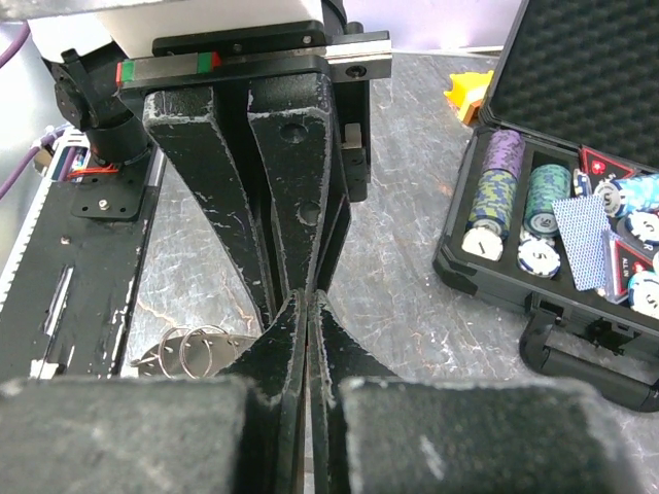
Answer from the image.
With the point at 515,276 set to zero depth, the point at 455,200 sits at 7 centimetres.
Seen from the camera, the point at 648,349 lies at a depth of 40 centimetres.
In this photo, of the point at 336,347 and the point at 472,321, the more distant one is the point at 472,321.
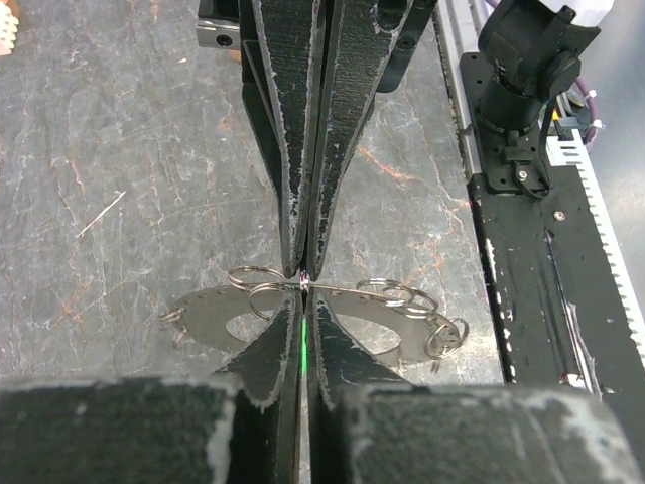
With the point at 541,452 set to zero depth, the point at 393,63 sits at 13 centimetres.
Seen from the camera, the point at 45,75 lies at a depth of 54 centimetres.
In this photo, of the point at 75,118 and the point at 629,316, the more distant one is the point at 75,118.
